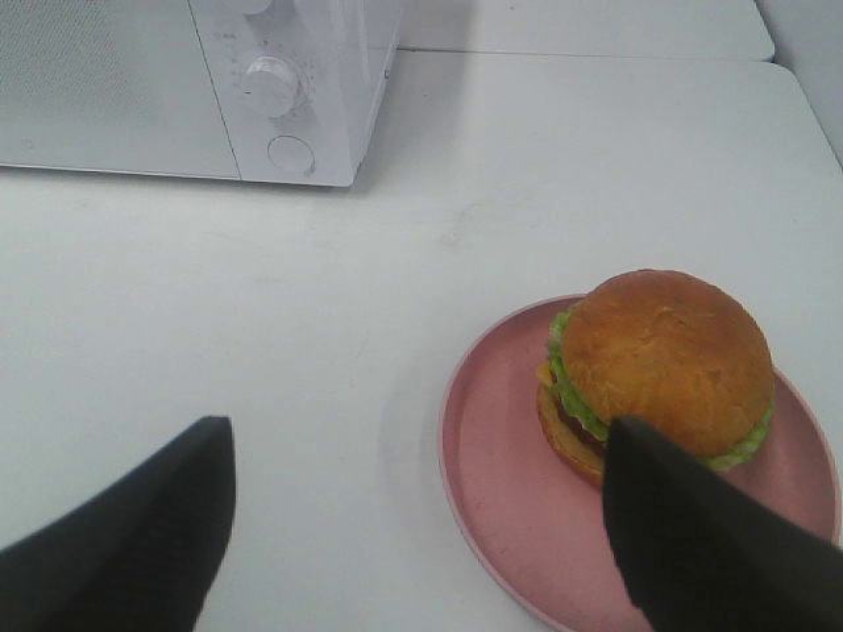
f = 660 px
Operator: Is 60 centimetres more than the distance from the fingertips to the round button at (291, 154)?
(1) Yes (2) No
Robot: 1
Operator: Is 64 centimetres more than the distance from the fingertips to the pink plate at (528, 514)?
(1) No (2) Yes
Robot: 2
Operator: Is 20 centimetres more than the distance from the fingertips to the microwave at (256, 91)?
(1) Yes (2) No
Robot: 2
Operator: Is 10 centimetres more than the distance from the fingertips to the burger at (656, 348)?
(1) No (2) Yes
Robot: 1
